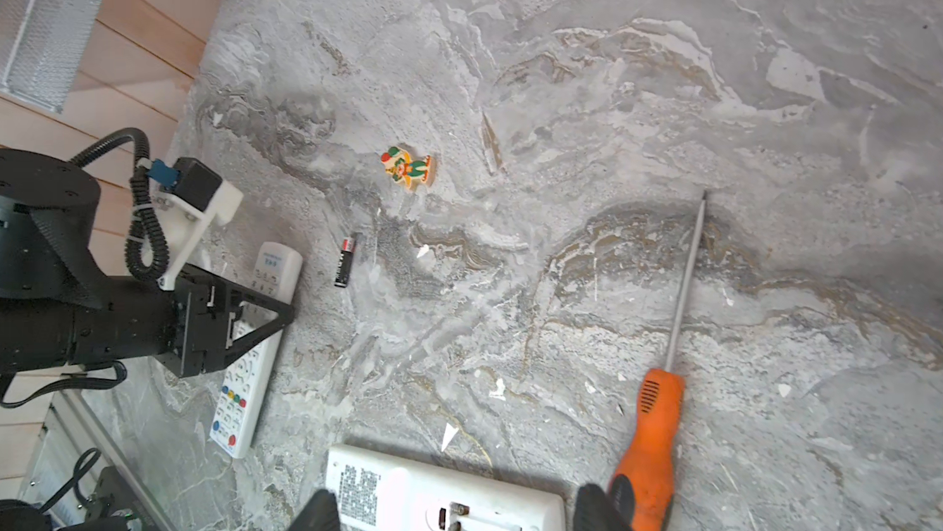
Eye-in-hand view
> On which side of the screwdriver at (640, 483) does the gripper appear in the picture, right or left?
left
> Compared to the screwdriver at (640, 483), does the remote at (278, 262) lie to the left or the right in this wrist-camera image?
left
> In comparison to the screwdriver at (640, 483), how is the remote at (278, 262) placed relative to the camera: farther or closer?
farther
